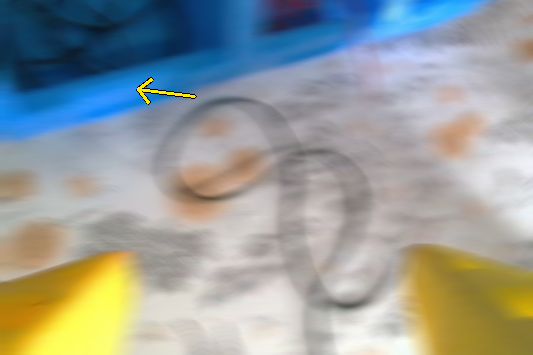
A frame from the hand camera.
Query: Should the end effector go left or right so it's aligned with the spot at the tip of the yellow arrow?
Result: Left
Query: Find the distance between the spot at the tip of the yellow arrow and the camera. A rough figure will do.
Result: 241 millimetres
